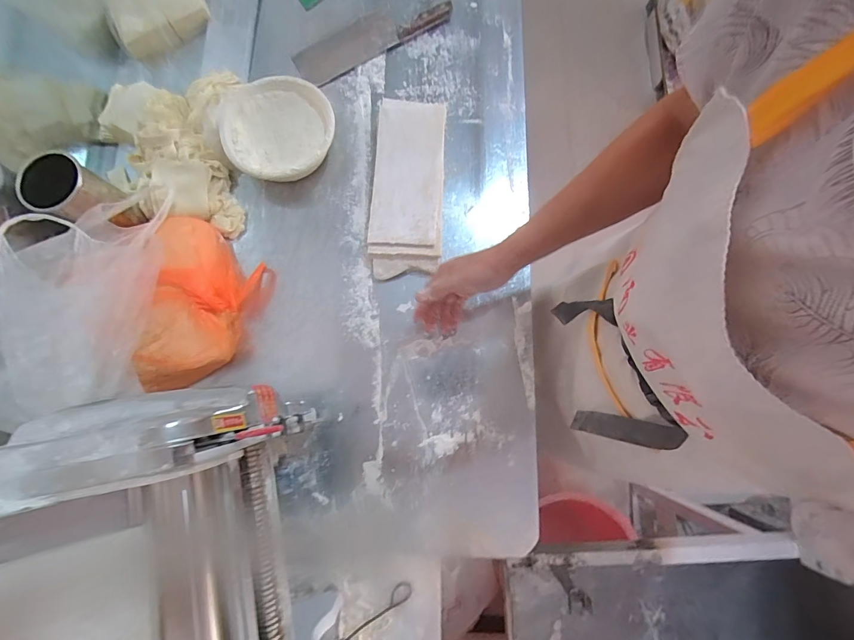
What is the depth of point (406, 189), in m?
0.68
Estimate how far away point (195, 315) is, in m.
0.60
